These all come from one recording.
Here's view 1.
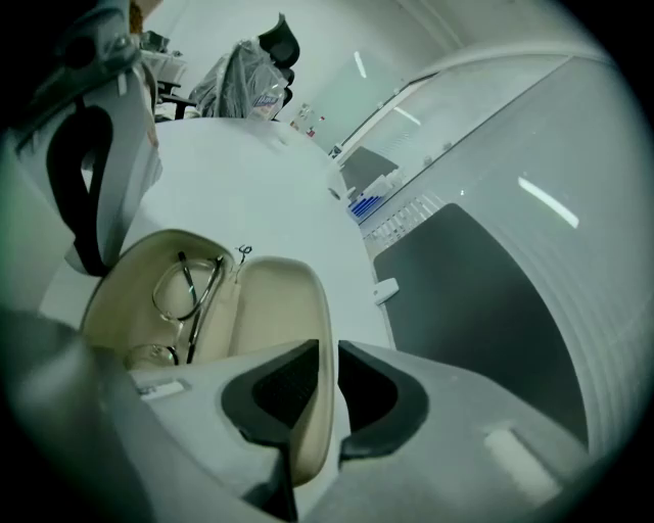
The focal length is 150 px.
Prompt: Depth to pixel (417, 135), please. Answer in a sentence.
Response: Pixel (417, 135) sits about 53.0 cm away.

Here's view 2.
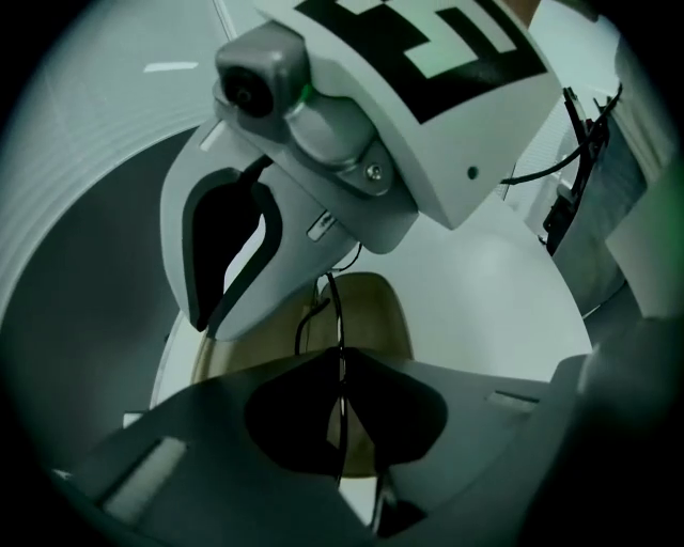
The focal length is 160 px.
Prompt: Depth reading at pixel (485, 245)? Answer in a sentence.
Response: It's about 18.1 cm away.

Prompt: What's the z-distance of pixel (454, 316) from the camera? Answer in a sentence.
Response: The depth is 16.0 cm.

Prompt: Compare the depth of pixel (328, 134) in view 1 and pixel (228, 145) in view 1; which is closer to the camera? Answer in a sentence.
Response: That's pixel (228, 145) in view 1.

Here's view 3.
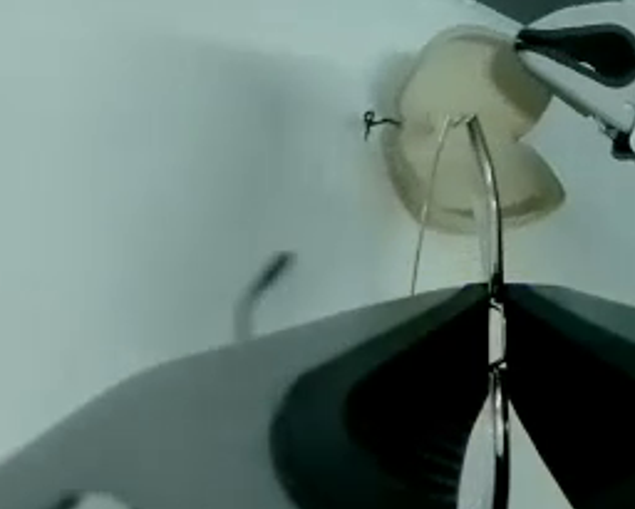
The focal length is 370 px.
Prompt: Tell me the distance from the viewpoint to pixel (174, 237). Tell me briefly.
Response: Depth: 21.7 cm.

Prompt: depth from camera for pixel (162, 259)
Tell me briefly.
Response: About 21.3 cm.

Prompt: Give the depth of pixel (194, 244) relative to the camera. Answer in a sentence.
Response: It's roughly 22.2 cm from the lens.

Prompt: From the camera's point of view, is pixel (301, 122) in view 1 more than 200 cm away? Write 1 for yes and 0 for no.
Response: 0

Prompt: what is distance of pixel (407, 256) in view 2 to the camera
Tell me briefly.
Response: Around 20.9 cm.

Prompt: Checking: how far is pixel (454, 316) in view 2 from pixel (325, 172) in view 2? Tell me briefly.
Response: 19.2 cm

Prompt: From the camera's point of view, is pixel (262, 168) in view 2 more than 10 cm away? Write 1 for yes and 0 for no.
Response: 0

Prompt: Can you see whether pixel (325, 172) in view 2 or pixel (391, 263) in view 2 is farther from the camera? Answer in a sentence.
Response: Pixel (391, 263) in view 2 is the farther one.

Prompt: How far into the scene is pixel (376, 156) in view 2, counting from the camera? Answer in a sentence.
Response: It's 6.1 cm away.

